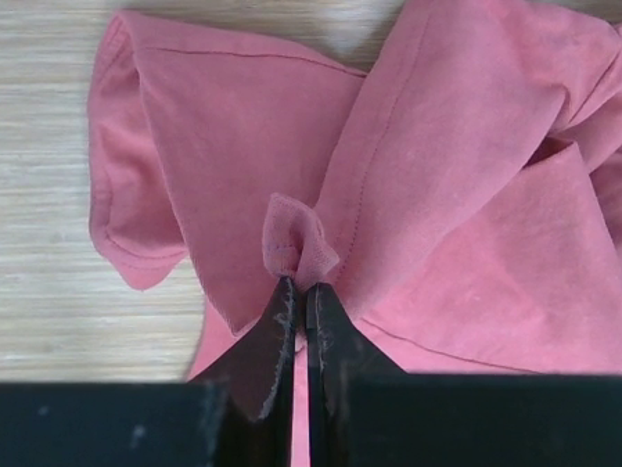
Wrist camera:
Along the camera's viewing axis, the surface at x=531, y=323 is 0.279 m out.
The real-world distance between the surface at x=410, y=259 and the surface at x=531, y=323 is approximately 0.108 m.
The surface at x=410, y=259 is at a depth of 0.210 m.
